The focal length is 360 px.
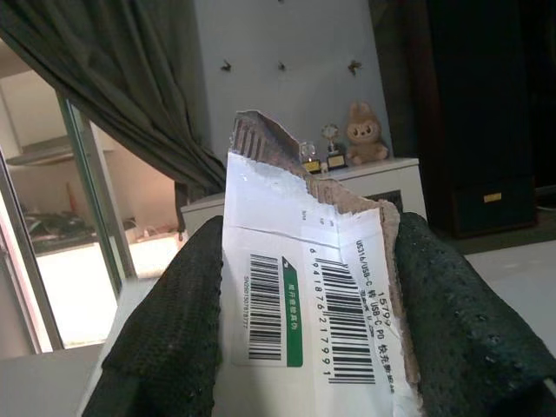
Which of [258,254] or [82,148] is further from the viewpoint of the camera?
[82,148]

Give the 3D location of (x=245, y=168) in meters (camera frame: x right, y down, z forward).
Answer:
(-0.012, -0.014, 0.118)

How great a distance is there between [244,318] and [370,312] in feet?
0.11

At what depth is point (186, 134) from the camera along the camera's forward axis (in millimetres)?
1254

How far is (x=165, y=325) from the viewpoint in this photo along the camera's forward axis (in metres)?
0.06

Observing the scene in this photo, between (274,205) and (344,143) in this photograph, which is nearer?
(274,205)

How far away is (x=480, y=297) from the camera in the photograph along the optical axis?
63 mm

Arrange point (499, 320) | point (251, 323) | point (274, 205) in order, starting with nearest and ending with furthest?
point (499, 320) < point (251, 323) < point (274, 205)

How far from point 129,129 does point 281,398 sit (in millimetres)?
1361

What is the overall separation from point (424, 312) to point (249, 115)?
3.59 inches

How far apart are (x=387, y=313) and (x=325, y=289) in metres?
0.02

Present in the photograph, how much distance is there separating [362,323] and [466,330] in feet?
0.10

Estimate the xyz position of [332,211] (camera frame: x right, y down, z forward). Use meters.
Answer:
(0.017, 0.000, 0.122)

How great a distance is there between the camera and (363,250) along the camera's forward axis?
104mm

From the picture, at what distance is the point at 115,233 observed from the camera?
1457 millimetres

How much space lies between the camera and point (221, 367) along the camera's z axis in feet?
0.25

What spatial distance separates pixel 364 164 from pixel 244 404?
3.826 ft

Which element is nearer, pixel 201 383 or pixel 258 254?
pixel 201 383

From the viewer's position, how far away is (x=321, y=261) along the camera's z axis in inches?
4.04

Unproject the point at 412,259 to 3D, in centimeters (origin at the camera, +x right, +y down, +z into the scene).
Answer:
(3.1, 1.2, 8.4)

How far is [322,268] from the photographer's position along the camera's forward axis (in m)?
0.10

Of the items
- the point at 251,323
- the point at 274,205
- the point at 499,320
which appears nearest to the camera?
the point at 499,320

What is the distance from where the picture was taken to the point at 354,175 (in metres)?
1.02
